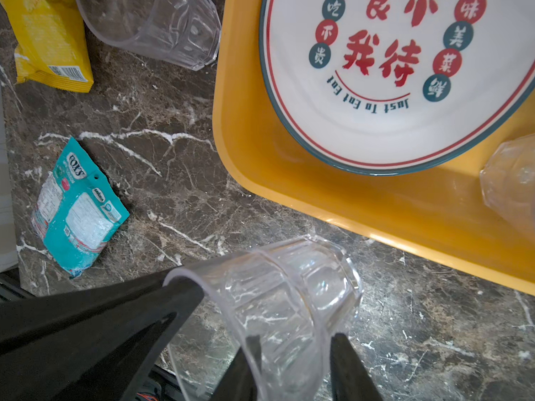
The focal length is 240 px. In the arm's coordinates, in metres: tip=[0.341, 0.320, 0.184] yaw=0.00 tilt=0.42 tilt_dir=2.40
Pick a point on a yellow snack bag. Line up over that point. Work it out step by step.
Yellow snack bag: pixel (51, 52)
Spot straight below the gripper: (343, 231)
Offset right in the image: about -0.339 m
Offset up in the image: about 0.185 m
Image right, in the arm's axes = (cos(yaw), sin(yaw)) = (cos(0.00), sin(0.00)) = (1.000, 0.000)
Image up, in the arm's axes = (-sin(yaw), cos(yaw)) = (0.000, 1.000)
Move = offset right * image right + offset up * image up = -0.339 * (1.000, 0.000) + 0.185 * (0.000, 1.000) = (-0.339, 0.185) m
Target = tip + move = (0.341, 0.320) + (-0.339, 0.185) = (0.002, 0.505) m
Length of the move = sqrt((-0.339)^2 + 0.185^2) = 0.386 m
Lined up to begin with (within 0.02 m)? 0.386 >= 0.02, so no
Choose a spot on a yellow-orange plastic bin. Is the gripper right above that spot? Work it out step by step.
Yellow-orange plastic bin: pixel (422, 212)
Spot straight below the gripper: (343, 231)
Offset right in the image: about 0.071 m
Offset up in the image: about 0.026 m
Image right, in the arm's axes = (cos(yaw), sin(yaw)) = (cos(0.00), sin(0.00)) = (1.000, 0.000)
Image up, in the arm's axes = (-sin(yaw), cos(yaw)) = (0.000, 1.000)
Move = offset right * image right + offset up * image up = 0.071 * (1.000, 0.000) + 0.026 * (0.000, 1.000) = (0.071, 0.026) m
Target = tip + move = (0.341, 0.320) + (0.071, 0.026) = (0.412, 0.346) m
Length of the move = sqrt(0.071^2 + 0.026^2) = 0.076 m
Lined up (within 0.02 m)? 0.076 >= 0.02, so no
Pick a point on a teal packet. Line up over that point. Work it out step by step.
Teal packet: pixel (79, 212)
Spot straight below the gripper: (343, 231)
Offset right in the image: about -0.353 m
Offset up in the image: about 0.005 m
Image right, in the arm's axes = (cos(yaw), sin(yaw)) = (cos(0.00), sin(0.00)) = (1.000, 0.000)
Image up, in the arm's axes = (-sin(yaw), cos(yaw)) = (0.000, 1.000)
Move = offset right * image right + offset up * image up = -0.353 * (1.000, 0.000) + 0.005 * (0.000, 1.000) = (-0.353, 0.005) m
Target = tip + move = (0.341, 0.320) + (-0.353, 0.005) = (-0.012, 0.325) m
Length of the move = sqrt((-0.353)^2 + 0.005^2) = 0.353 m
Lined up to begin with (within 0.02 m)? 0.353 >= 0.02, so no
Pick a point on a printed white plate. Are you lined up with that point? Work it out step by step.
Printed white plate: pixel (394, 80)
Spot straight below the gripper: (343, 231)
Offset right in the image: about 0.038 m
Offset up in the image: about 0.126 m
Image right, in the arm's axes = (cos(yaw), sin(yaw)) = (cos(0.00), sin(0.00)) = (1.000, 0.000)
Image up, in the arm's axes = (-sin(yaw), cos(yaw)) = (0.000, 1.000)
Move = offset right * image right + offset up * image up = 0.038 * (1.000, 0.000) + 0.126 * (0.000, 1.000) = (0.038, 0.126) m
Target = tip + move = (0.341, 0.320) + (0.038, 0.126) = (0.379, 0.446) m
Length of the move = sqrt(0.038^2 + 0.126^2) = 0.132 m
Lined up (within 0.02 m)? 0.132 >= 0.02, so no
